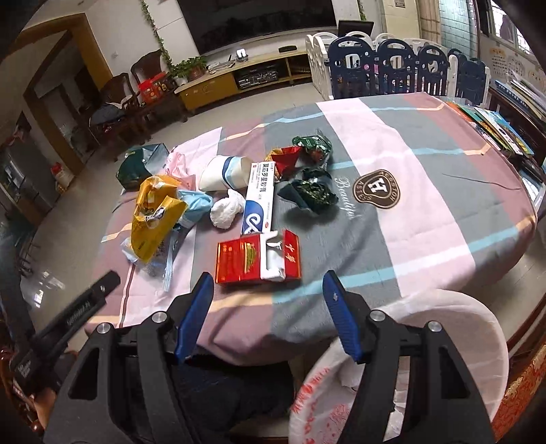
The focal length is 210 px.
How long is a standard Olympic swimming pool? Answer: A standard Olympic swimming pool is 50 metres long.
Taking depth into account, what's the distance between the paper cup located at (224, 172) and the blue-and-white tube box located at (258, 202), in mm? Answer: 89 mm.
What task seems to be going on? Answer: Packaging and other litter on a table seems to be getting cleared into a bin by a gripper.
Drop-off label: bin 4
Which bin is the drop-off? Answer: Bin 4
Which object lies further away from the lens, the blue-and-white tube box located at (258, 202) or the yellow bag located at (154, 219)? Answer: The blue-and-white tube box.
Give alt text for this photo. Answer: A gripper's view of crumpled wrappers and boxes on a striped tablecloth in a home.
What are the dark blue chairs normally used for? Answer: They are normally used for sitting on.
